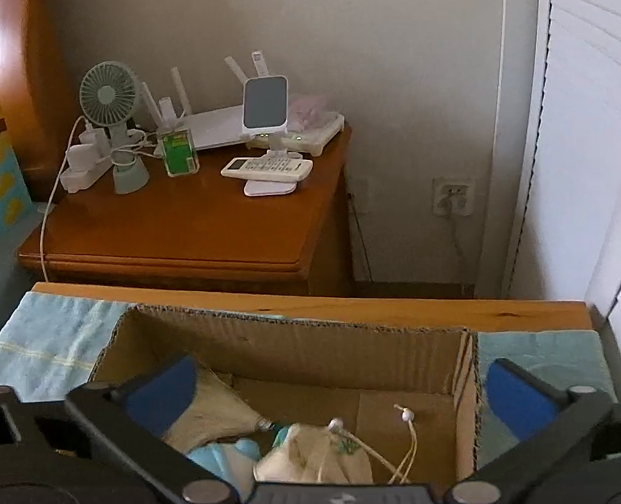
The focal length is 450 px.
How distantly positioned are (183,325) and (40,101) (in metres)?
0.645

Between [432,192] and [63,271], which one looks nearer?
[63,271]

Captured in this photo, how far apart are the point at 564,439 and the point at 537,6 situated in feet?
2.492

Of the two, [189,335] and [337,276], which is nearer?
[189,335]

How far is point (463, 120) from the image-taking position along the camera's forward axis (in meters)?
0.784

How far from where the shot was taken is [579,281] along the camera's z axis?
48.9cm

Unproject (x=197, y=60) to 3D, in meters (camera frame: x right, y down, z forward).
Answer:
(-0.217, -0.360, 0.793)

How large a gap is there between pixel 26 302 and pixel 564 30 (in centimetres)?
75.7

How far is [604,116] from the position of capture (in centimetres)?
40.5

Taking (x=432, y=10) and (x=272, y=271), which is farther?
(x=432, y=10)

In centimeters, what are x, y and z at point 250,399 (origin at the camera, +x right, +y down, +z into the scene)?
(-4.3, 10.2, 30.5)

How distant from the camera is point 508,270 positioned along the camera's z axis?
910mm

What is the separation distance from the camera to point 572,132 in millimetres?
521

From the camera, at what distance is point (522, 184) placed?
2.553ft

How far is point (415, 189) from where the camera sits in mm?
899

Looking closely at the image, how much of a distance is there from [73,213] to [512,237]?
82.2 centimetres

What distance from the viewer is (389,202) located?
0.929 m

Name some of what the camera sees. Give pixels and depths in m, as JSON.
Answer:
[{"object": "wooden nightstand", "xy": [199, 227], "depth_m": 0.594}, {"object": "box", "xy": [297, 343], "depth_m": 0.281}, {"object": "cream drawstring pouch", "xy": [322, 460], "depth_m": 0.215}]
